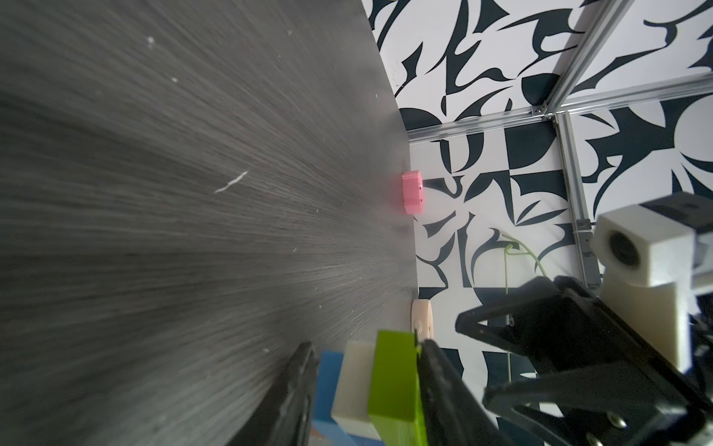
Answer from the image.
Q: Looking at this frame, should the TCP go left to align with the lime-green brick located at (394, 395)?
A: No.
